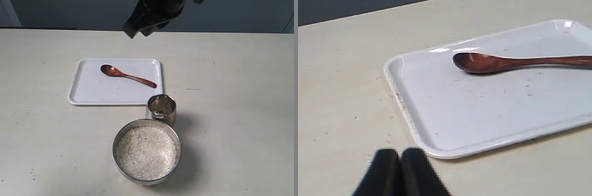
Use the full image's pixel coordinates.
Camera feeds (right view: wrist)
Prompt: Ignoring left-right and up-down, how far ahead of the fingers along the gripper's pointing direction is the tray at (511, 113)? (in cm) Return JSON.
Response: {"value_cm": 29.5}

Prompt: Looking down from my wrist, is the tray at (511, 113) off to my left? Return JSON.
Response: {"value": false}

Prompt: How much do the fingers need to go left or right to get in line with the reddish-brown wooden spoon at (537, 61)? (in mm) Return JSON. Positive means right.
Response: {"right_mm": 166}

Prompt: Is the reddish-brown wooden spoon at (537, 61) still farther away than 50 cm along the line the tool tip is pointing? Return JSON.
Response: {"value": false}

